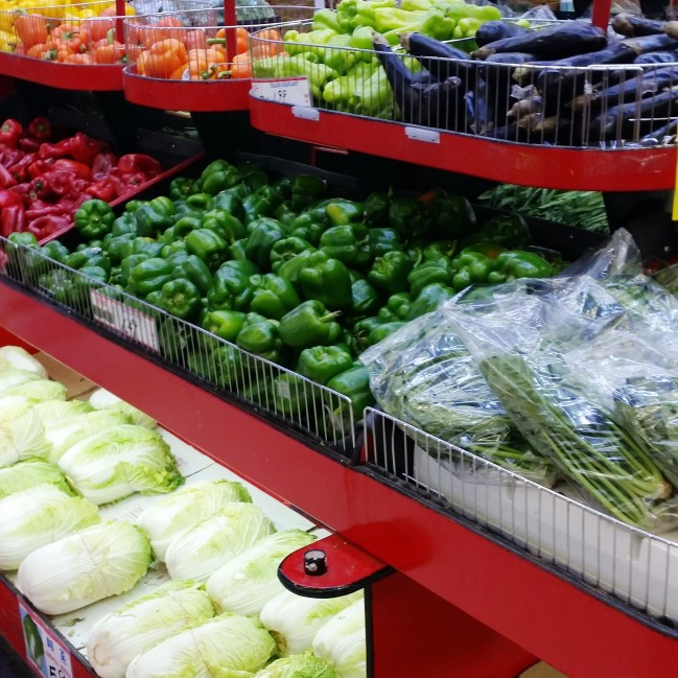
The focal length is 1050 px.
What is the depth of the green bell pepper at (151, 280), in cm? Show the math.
Edge pixels: (124, 291), (170, 262)
True size ≈ 13.2 cm
Apparent size = √((170 - 124)² + (291 - 262)²) = 54 px
Distance = focal length × true size / apparent size = 1050 × 13.2 / 54 = 256.7 cm
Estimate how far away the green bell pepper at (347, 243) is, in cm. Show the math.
Edge pixels: (318, 246), (369, 246)
True size ≈ 11.8 cm
Apparent size = 369 - 318 = 51 px
Distance = focal length × true size / apparent size = 1050 × 11.8 / 51 = 242.9 cm
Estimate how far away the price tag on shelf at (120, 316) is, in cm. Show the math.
Edge pixels: (90, 302), (158, 336)
True size ≈ 18.6 cm
Apparent size = √((158 - 90)² + (336 - 302)²) = 76 px
Distance = focal length × true size / apparent size = 1050 × 18.6 / 76 = 257.0 cm
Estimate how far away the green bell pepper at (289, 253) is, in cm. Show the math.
Edge pixels: (270, 270), (312, 245)
True size ≈ 11.8 cm
Apparent size = √((312 - 270)² + (270 - 245)²) = 49 px
Distance = focal length × true size / apparent size = 1050 × 11.8 / 49 = 252.9 cm
